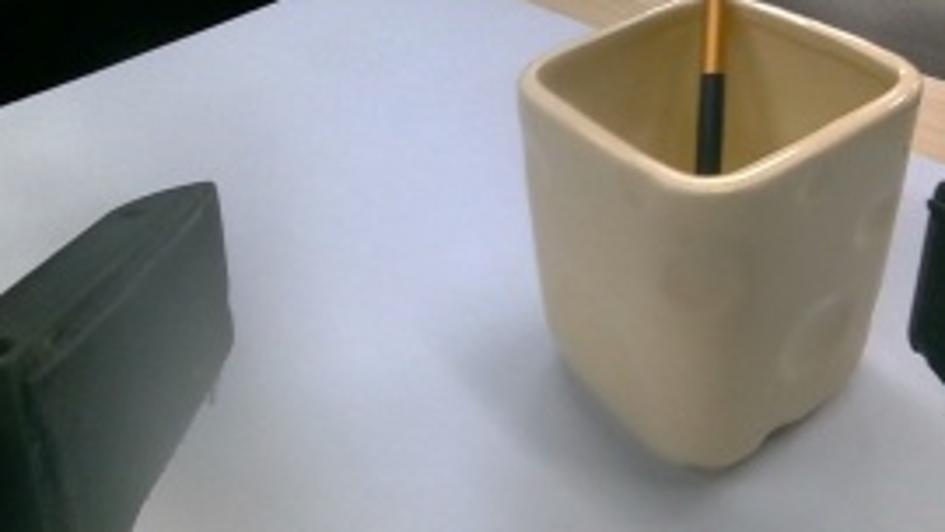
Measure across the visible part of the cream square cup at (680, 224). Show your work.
Actual span ≈ 9.7 cm
Edge pixels: (531, 192), (884, 268)
Span in pixels = √((884 − 531)² + (268 − 192)²) = 361 px
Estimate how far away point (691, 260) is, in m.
0.170
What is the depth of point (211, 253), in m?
0.085
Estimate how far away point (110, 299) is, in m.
0.068
